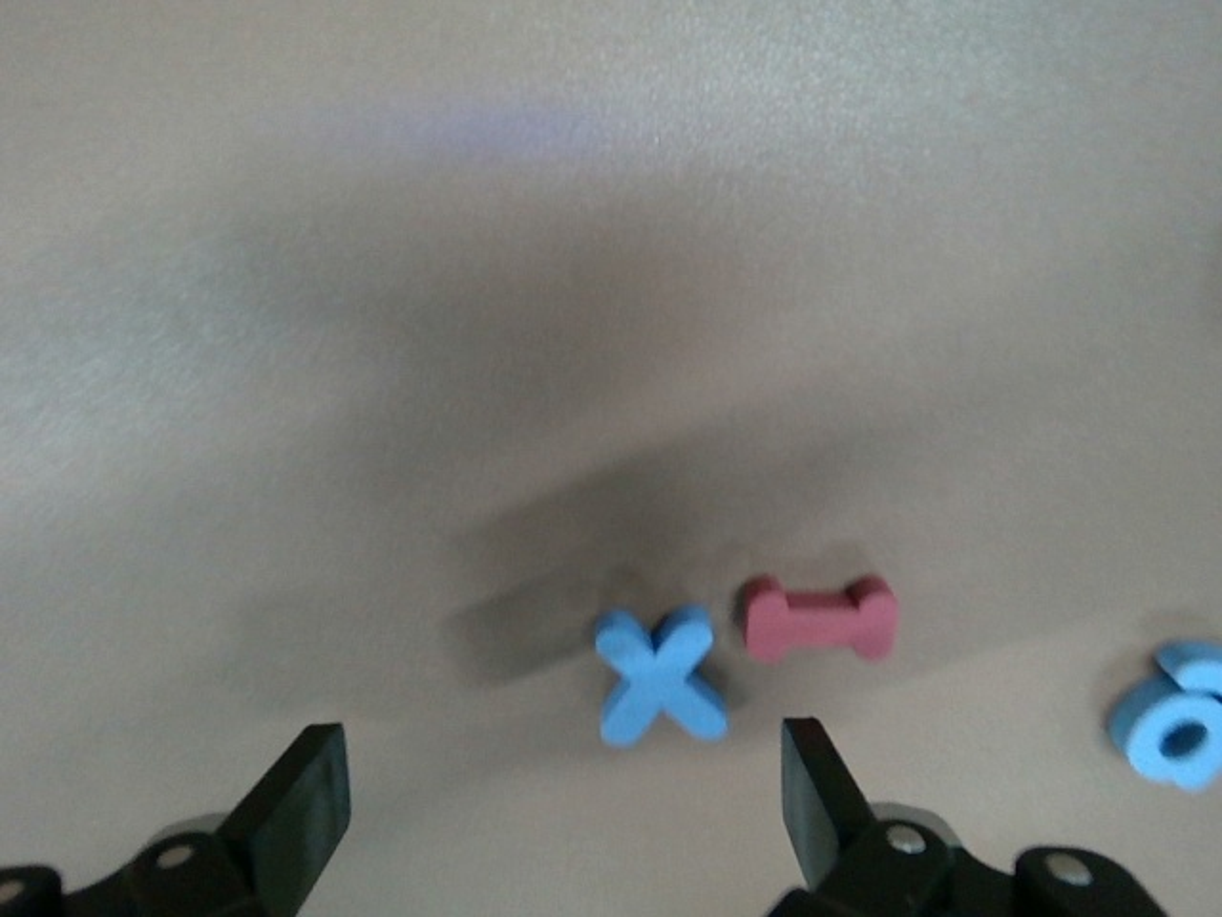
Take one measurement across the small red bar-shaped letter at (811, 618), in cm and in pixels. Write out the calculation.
Real span ≈ 3.4 cm
Edge pixels: (741, 620), (898, 617)
Span in the image = √((898 - 741)² + (620 - 617)²) = 157 px
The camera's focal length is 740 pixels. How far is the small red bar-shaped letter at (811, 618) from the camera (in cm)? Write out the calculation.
Depth = focal length × real span / span in the image = 740 × 3.4 / 157 = 16.0 cm
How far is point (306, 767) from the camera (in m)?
0.130
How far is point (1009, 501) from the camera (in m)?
0.155
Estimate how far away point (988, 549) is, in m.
0.159
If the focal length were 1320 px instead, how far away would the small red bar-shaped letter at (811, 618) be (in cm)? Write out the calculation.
Depth = focal length × real span / span in the image = 1320 × 3.4 / 157 = 28.6 cm
